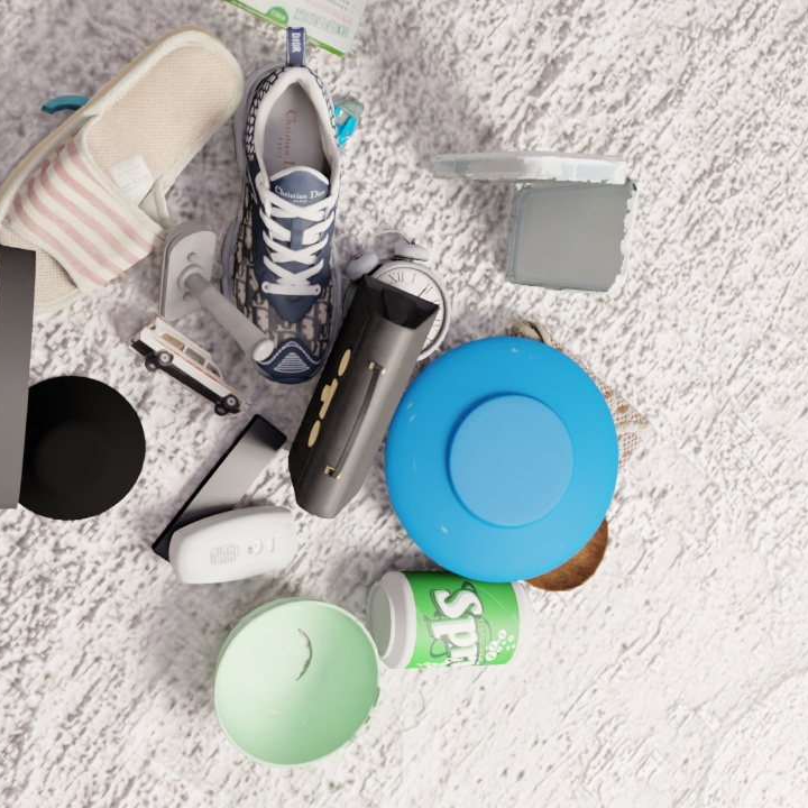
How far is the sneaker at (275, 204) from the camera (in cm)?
81.4
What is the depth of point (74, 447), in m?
0.816
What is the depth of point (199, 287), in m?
0.795
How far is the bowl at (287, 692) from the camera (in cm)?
91.7
